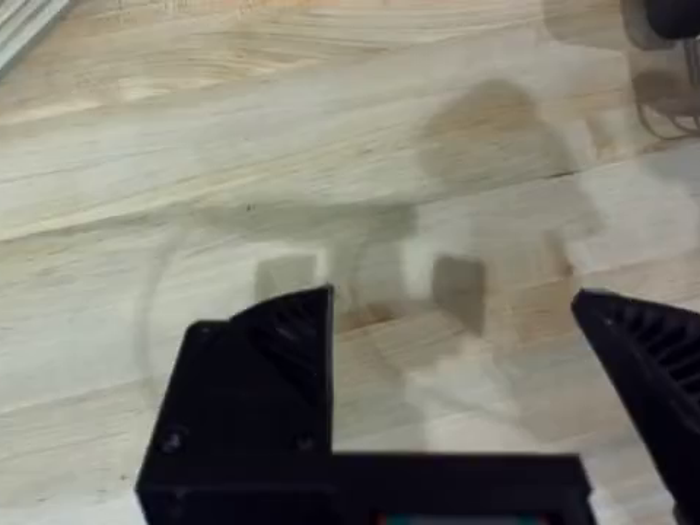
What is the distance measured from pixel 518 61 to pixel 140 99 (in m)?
0.332

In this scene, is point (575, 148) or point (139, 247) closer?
point (139, 247)

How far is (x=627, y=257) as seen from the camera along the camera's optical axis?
18.99 inches

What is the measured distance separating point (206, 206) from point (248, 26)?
0.525ft

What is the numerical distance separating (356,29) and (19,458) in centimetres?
46.1

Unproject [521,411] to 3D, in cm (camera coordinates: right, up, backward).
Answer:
(15.0, -13.1, -46.9)

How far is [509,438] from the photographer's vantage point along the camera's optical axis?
0.467m

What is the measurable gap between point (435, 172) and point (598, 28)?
200mm

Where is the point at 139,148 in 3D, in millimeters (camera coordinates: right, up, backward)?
(-179, 97, -448)

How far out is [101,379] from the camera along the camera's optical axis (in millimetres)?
438

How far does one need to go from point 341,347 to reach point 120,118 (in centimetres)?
27.2

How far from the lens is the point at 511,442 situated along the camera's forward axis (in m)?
0.467

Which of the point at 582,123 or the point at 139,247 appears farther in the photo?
the point at 582,123

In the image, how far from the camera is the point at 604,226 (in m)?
0.481

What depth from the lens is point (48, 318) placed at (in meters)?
0.436

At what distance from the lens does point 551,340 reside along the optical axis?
1.553 feet

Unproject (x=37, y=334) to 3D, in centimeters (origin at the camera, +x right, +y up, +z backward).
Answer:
(-26.1, -6.0, -43.5)

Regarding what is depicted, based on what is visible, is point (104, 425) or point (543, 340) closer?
point (104, 425)

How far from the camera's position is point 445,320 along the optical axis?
1.527 feet

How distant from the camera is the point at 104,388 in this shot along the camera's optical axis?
1.437 feet

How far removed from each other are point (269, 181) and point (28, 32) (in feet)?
0.763
